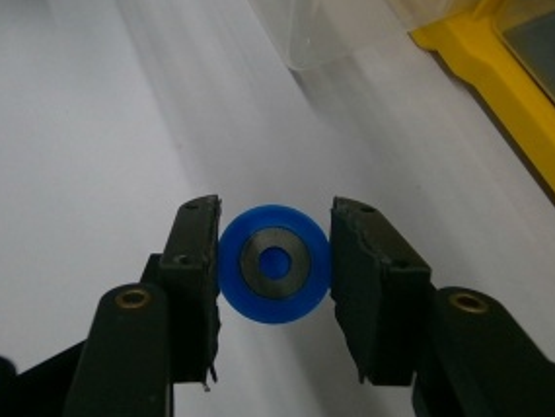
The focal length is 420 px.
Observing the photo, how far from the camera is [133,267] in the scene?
164 mm

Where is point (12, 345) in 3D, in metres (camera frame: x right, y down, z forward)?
(-0.100, 0.052, 0.151)

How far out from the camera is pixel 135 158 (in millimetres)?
181

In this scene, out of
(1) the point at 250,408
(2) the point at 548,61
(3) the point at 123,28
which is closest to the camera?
(1) the point at 250,408

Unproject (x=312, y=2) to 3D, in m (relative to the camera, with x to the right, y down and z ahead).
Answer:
(0.011, -0.068, 0.140)

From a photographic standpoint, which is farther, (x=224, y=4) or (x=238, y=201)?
(x=224, y=4)

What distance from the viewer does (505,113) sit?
187 mm

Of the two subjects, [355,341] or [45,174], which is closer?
[355,341]

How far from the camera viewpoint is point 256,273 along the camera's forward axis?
8.5cm

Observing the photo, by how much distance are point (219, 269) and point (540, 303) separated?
5.66 inches

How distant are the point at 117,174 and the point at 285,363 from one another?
0.10 m

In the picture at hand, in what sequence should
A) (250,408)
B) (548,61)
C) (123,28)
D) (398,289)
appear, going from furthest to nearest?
(123,28) > (548,61) > (250,408) > (398,289)

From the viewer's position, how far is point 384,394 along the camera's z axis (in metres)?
0.16

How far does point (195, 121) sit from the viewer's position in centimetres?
18.9

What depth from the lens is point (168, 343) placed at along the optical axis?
5.8 cm

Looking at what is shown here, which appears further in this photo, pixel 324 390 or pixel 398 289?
pixel 324 390

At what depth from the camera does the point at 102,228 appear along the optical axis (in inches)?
6.65

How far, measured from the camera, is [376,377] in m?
0.08

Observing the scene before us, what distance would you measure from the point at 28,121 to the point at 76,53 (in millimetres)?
43

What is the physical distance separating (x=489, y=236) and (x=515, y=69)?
0.229 ft

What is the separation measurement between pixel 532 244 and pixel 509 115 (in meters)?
0.05

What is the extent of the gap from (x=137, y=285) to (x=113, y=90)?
15.1 cm

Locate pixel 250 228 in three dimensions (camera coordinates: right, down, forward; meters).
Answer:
(-0.006, 0.004, 0.087)
